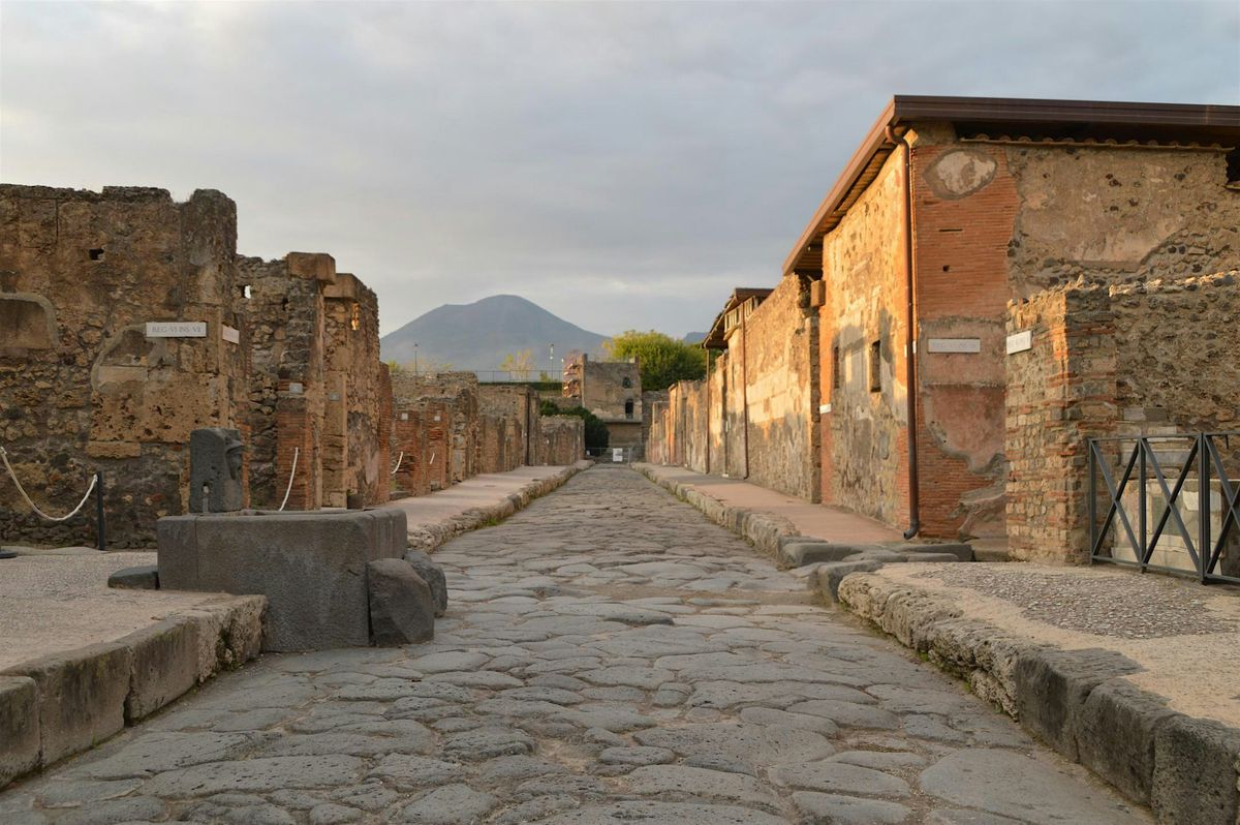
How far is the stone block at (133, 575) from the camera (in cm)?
553.5
